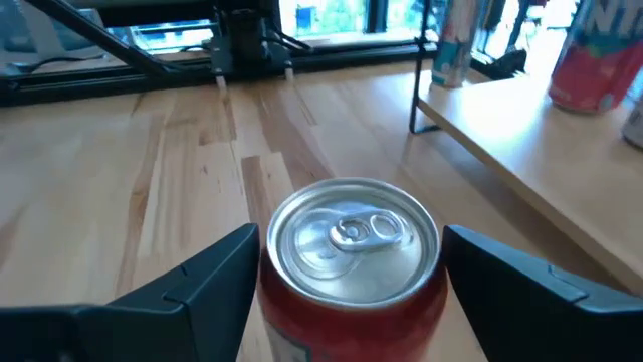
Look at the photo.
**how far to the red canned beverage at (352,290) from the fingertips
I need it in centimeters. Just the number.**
2.3

